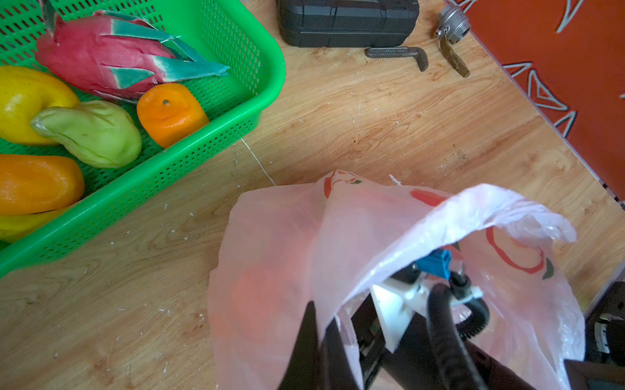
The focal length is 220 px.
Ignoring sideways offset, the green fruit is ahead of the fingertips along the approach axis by 170 mm.
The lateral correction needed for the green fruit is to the left.
